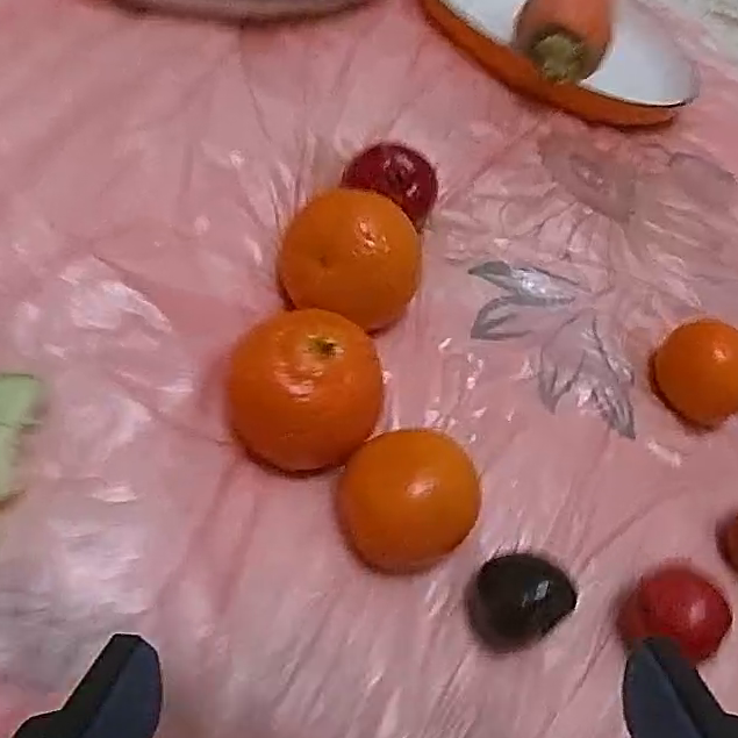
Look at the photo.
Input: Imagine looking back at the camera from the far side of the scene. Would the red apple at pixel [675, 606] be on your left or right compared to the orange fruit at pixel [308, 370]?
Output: Left
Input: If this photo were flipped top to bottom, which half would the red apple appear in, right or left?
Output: Right
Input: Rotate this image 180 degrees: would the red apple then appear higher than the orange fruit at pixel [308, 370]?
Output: Yes
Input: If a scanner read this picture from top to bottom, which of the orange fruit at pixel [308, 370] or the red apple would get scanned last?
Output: The red apple
